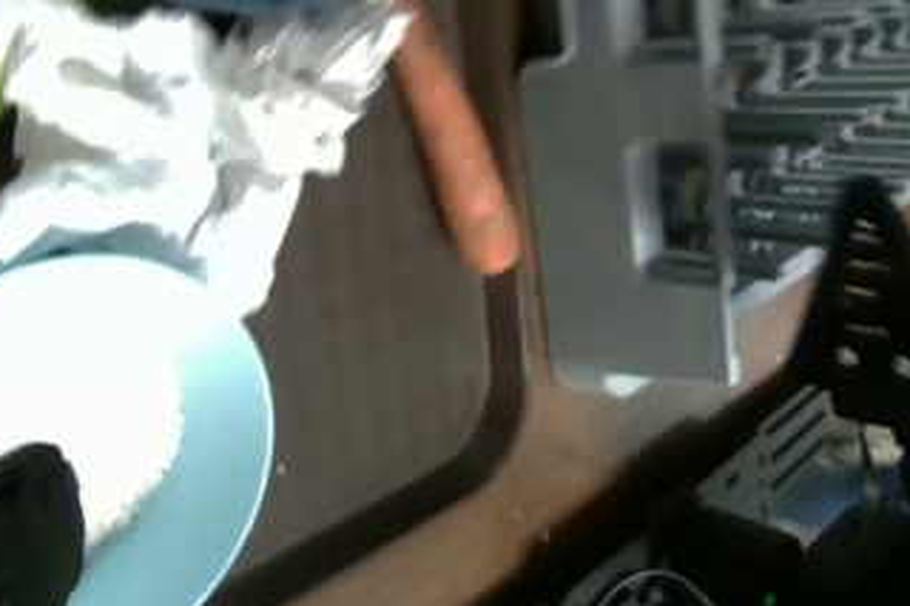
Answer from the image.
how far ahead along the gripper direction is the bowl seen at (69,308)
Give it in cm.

About 15.8 centimeters along the axis.

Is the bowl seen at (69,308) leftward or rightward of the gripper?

Left, judging by the image.

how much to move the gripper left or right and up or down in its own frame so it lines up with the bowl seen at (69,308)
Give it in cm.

Go 13.1 centimeters left and 8.5 centimeters down.

